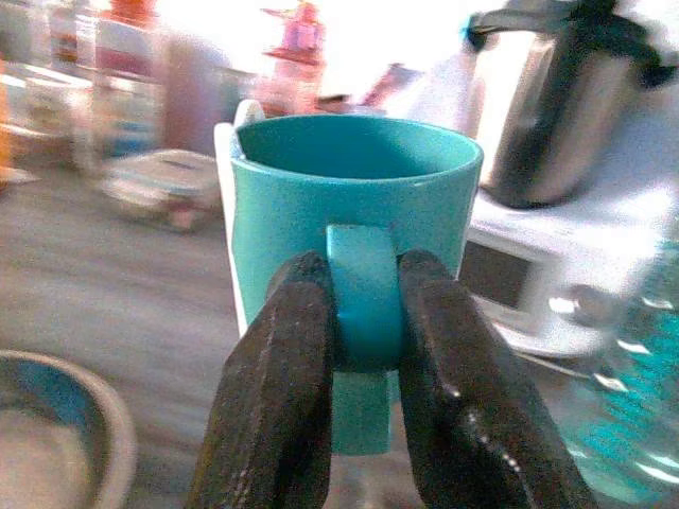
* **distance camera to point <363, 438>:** 103 millimetres
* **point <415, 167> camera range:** 166 millimetres
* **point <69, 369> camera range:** 228 millimetres
